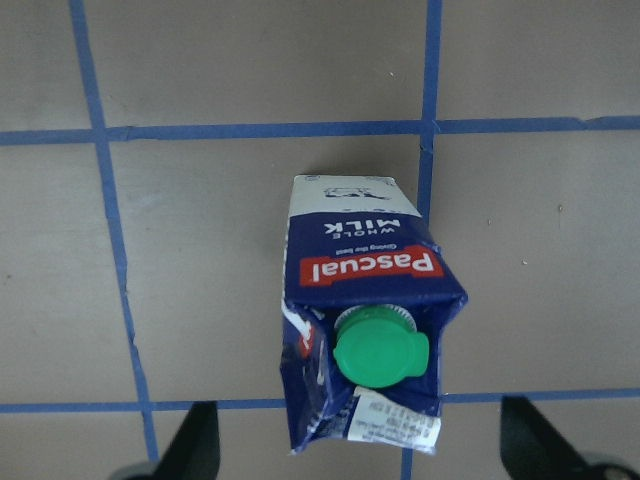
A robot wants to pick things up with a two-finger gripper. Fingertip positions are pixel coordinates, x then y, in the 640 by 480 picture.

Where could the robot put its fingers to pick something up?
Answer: [[264, 334], [457, 341]]

